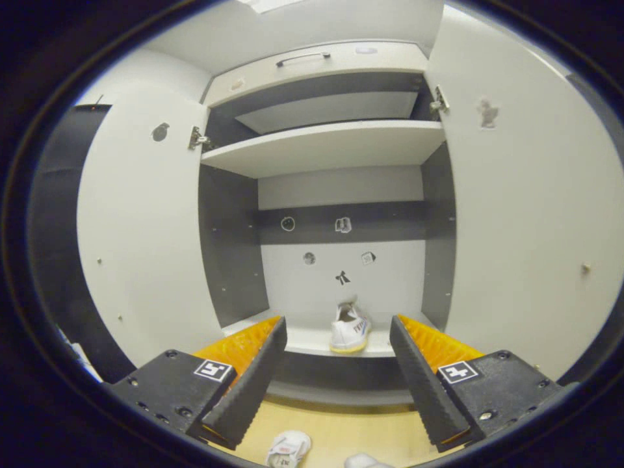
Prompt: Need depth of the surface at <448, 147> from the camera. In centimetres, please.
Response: 23.8 centimetres

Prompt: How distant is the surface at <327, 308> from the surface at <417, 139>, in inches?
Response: 20.7 inches

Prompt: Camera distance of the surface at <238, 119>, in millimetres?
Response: 422 millimetres

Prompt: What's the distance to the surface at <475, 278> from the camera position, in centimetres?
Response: 19.7 centimetres

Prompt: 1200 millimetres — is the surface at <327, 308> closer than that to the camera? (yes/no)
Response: yes

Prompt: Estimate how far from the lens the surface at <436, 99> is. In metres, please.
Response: 0.225 metres

